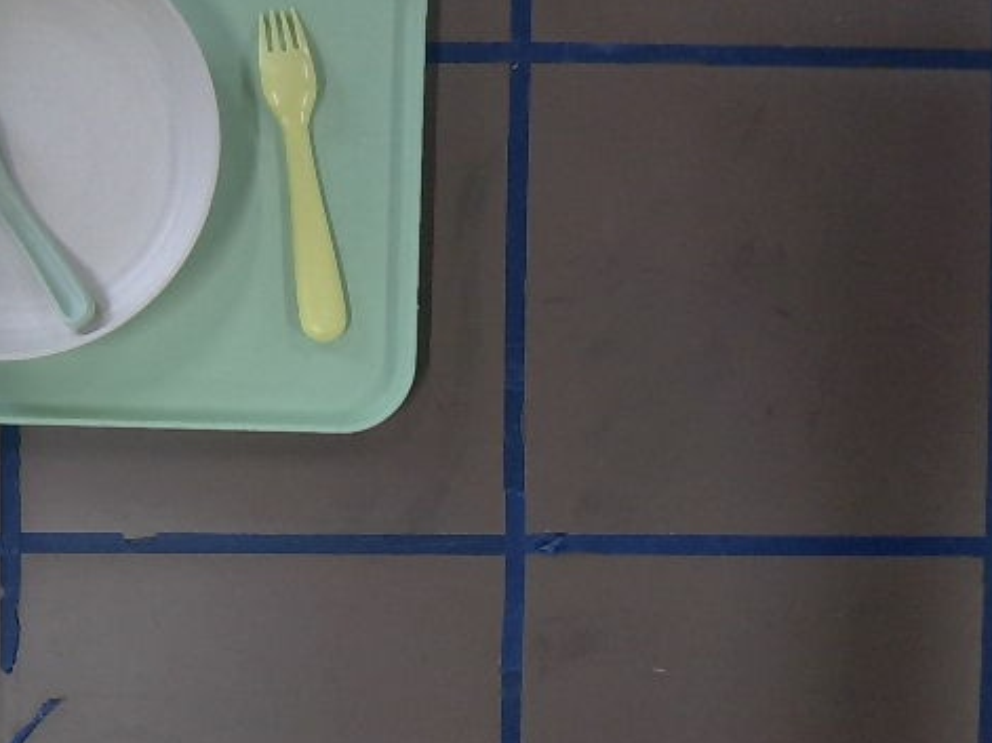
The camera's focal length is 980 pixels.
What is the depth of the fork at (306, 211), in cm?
46.6
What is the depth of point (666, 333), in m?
0.476
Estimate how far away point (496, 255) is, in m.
0.474
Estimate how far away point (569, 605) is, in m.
0.481
